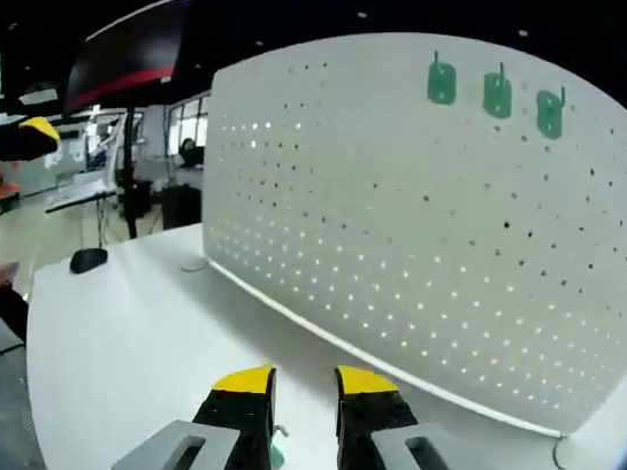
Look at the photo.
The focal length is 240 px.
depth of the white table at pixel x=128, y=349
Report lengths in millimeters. Approximately 207 millimeters.
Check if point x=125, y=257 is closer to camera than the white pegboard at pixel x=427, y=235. Nope.
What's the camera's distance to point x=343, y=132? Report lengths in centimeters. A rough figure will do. Approximately 24 centimeters.
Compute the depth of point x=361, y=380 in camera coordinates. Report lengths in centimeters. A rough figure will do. Approximately 9 centimeters.
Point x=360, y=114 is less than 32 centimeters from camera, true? Yep.
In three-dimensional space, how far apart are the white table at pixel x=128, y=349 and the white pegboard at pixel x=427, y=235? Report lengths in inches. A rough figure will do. Approximately 14 inches.
